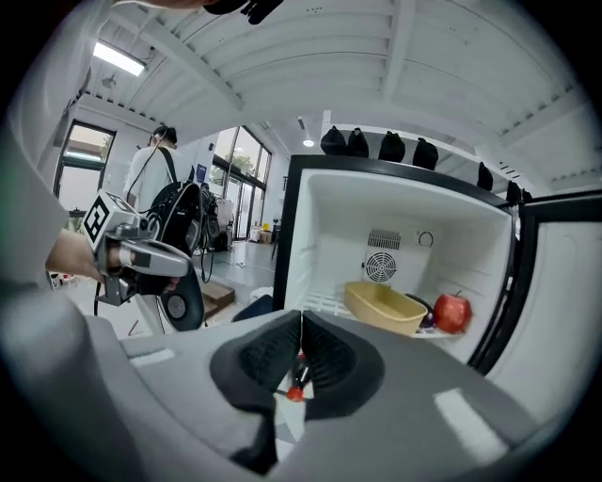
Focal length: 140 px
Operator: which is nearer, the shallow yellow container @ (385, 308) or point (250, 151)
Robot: the shallow yellow container @ (385, 308)
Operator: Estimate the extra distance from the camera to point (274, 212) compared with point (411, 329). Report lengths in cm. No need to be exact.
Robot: 601cm
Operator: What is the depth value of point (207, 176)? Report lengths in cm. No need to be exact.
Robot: 327cm
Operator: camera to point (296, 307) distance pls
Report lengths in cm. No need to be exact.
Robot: 23cm
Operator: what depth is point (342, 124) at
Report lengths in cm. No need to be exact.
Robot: 78cm
